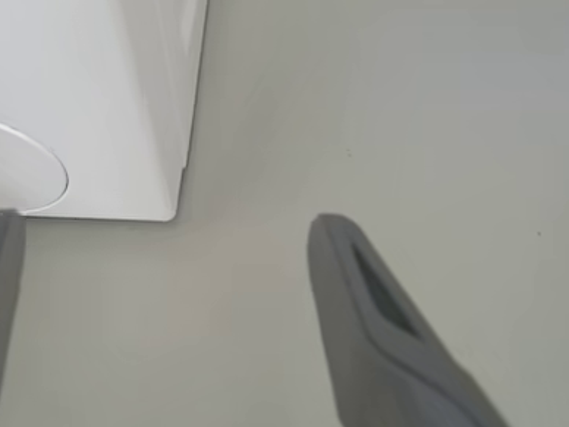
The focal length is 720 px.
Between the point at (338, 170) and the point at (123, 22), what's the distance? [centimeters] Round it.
22 cm.

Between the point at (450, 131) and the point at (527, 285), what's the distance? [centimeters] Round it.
10 cm.

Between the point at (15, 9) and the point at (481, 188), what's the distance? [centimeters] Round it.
30 cm.

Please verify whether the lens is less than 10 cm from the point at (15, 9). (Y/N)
N.

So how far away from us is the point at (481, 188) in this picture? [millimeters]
459 mm.

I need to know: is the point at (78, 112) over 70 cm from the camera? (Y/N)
N.

